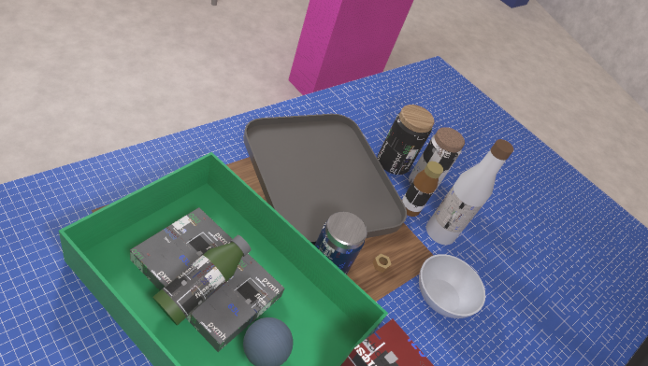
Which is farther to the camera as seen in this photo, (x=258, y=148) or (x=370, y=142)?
(x=370, y=142)

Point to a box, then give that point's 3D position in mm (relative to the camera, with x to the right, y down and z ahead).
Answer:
[225,302], at (-138, 168, 698)

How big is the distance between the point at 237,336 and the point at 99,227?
25.2 cm

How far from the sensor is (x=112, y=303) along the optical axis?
2.097 ft

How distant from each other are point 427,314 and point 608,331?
349 mm

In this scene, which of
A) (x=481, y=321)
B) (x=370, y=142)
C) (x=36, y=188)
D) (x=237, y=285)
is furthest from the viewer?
(x=370, y=142)

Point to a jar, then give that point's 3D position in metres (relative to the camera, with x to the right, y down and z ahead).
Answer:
(405, 139), at (0.154, -0.082, 0.942)

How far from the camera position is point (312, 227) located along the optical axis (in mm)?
863

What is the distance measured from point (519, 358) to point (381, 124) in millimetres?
549

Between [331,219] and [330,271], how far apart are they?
77 millimetres

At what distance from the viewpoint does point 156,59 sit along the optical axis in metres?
2.038

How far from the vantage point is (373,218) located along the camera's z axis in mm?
914

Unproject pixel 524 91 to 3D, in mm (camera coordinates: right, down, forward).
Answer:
(1073, -494, 2680)

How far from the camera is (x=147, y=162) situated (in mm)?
863

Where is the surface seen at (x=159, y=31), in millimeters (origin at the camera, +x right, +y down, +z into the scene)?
(-721, -666, 2169)

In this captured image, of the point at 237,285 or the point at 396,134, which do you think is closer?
the point at 237,285

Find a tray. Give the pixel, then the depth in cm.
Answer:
(322, 173), 95.6 cm

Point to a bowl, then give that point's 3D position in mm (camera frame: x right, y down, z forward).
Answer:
(451, 287), at (218, 179, 858)

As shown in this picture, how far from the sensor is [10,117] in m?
1.641

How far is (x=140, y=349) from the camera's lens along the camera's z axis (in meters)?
0.650

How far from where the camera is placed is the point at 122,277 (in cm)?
70.9
